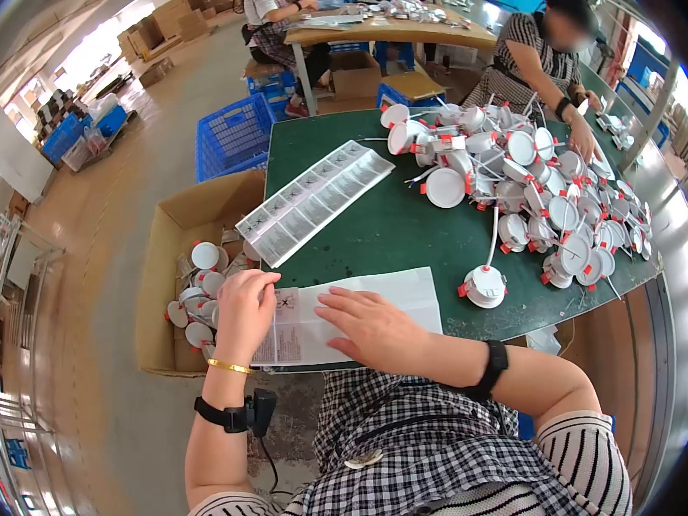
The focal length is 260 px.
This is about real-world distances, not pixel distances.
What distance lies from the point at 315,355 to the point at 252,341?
0.359ft

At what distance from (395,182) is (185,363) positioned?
66.3cm

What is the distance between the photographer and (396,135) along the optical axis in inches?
19.95

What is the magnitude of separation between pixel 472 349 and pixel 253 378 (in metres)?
1.05

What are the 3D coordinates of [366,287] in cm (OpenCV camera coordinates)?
(3.4, 4.4, 40.1)

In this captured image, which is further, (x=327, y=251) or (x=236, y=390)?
(x=327, y=251)

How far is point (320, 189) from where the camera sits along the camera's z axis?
1.623ft

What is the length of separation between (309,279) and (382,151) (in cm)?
31.8

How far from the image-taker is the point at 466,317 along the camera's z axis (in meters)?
0.38

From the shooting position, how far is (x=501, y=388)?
0.23 m

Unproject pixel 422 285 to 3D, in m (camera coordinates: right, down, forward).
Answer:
(0.123, 0.042, 0.398)

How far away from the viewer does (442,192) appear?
0.45m

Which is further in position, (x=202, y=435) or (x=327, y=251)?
(x=327, y=251)

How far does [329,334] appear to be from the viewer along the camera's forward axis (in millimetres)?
381

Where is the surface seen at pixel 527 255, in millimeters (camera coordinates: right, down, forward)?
(346, -6, 408)

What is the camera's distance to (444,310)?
387 mm

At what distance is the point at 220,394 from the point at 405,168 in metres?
0.51

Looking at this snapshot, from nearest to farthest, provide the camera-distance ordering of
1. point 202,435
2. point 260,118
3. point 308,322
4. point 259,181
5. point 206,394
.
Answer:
point 202,435 < point 206,394 < point 308,322 < point 259,181 < point 260,118

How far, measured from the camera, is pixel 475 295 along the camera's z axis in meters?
0.37

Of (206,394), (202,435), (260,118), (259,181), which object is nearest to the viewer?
(202,435)

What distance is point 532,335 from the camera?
864 millimetres

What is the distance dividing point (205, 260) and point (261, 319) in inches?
14.95
